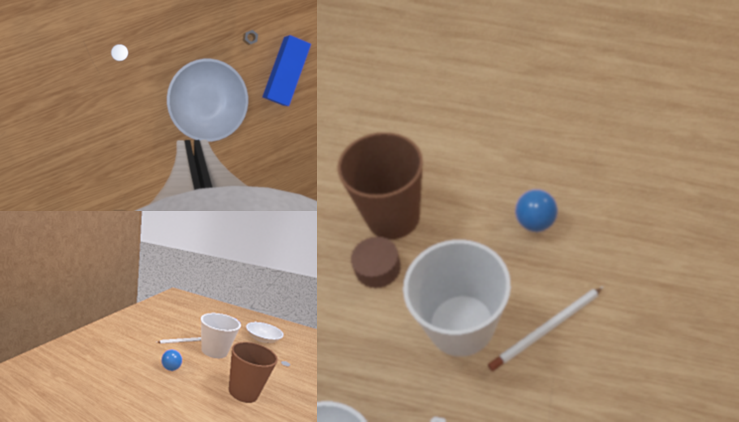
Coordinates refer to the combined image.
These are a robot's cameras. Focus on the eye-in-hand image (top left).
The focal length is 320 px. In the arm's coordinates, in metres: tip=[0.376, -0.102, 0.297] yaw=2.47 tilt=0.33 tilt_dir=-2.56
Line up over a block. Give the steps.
Block: pixel (286, 70)
Going straight down, the gripper lands at: (144, 110)
Gap right in the image ≈ 0.177 m
Gap up in the image ≈ 0.045 m
Image right, in the arm's axes = (cos(yaw), sin(yaw)) = (cos(2.47), sin(2.47)) = (-0.783, 0.622)
Image up, in the arm's axes = (-sin(yaw), cos(yaw)) = (-0.622, -0.783)
Move = gap right × image right + gap up × image up = 0.177 × (-0.783, 0.622) + 0.045 × (-0.622, -0.783) = (-0.167, 0.075) m
Target = tip + move = (0.376, -0.102) + (-0.167, 0.075) = (0.209, -0.027) m
Distance to move = √((-0.167)² + 0.075²) = 0.183 m
Lined up before moving (within 0.02 m)? 0.183 ≥ 0.02, so no
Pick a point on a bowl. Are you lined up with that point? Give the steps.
Bowl: pixel (207, 100)
Going straight down, the gripper lands at: (144, 110)
Gap right in the image ≈ 0.078 m
Gap up in the image ≈ 0.011 m
Image right, in the arm's axes = (cos(yaw), sin(yaw)) = (cos(2.47), sin(2.47)) = (-0.783, 0.622)
Image up, in the arm's axes = (-sin(yaw), cos(yaw)) = (-0.622, -0.783)
Move = gap right × image right + gap up × image up = 0.078 × (-0.783, 0.622) + 0.011 × (-0.622, -0.783) = (-0.068, 0.040) m
Target = tip + move = (0.376, -0.102) + (-0.068, 0.040) = (0.308, -0.062) m
Distance to move = √((-0.068)² + 0.040²) = 0.079 m
Lined up (within 0.02 m)? 0.079 ≥ 0.02, so no
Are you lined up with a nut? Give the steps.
Nut: pixel (254, 36)
Going straight down, the gripper lands at: (144, 110)
Gap right in the image ≈ 0.141 m
Gap up in the image ≈ 0.091 m
Image right, in the arm's axes = (cos(yaw), sin(yaw)) = (cos(2.47), sin(2.47)) = (-0.783, 0.622)
Image up, in the arm's axes = (-sin(yaw), cos(yaw)) = (-0.622, -0.783)
Move = gap right × image right + gap up × image up = 0.141 × (-0.783, 0.622) + 0.091 × (-0.622, -0.783) = (-0.167, 0.016) m
Target = tip + move = (0.376, -0.102) + (-0.167, 0.016) = (0.209, -0.086) m
Distance to move = √((-0.167)² + 0.016²) = 0.168 m
Lined up (within 0.02 m)? 0.168 ≥ 0.02, so no
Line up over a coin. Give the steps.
Coin: pixel (119, 52)
Going straight down, the gripper lands at: (144, 110)
Gap right in the image ≈ -0.028 m
Gap up in the image ≈ 0.072 m
Image right, in the arm's axes = (cos(yaw), sin(yaw)) = (cos(2.47), sin(2.47)) = (-0.783, 0.622)
Image up, in the arm's axes = (-sin(yaw), cos(yaw)) = (-0.622, -0.783)
Move = gap right × image right + gap up × image up = -0.028 × (-0.783, 0.622) + 0.072 × (-0.622, -0.783) = (-0.023, -0.074) m
Target = tip + move = (0.376, -0.102) + (-0.023, -0.074) = (0.353, -0.176) m
Distance to move = √((-0.023)² + (-0.074)²) = 0.077 m
Lined up before moving (within 0.02 m)? 0.077 ≥ 0.02, so no
